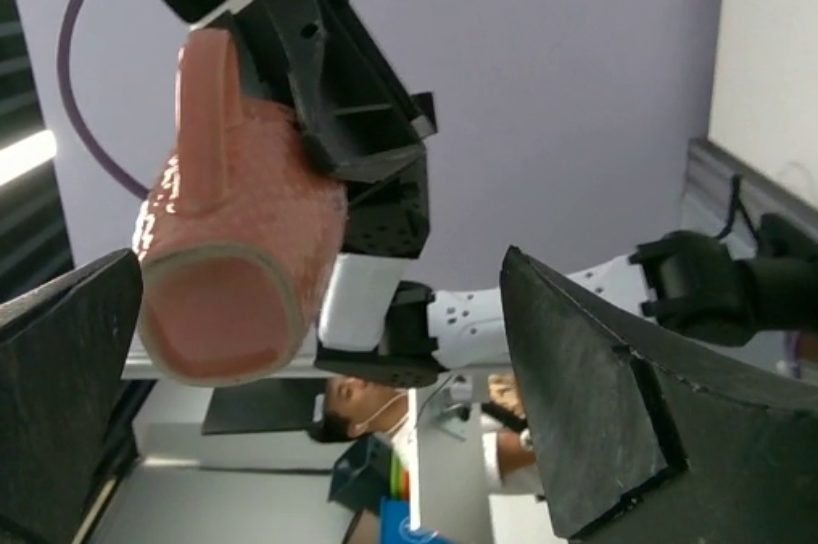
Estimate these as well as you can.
In the gripper's forward direction, the gap from the tips to the orange mug measures 0.2 inches.
To bring the tool in line with the orange mug, nudge it left.
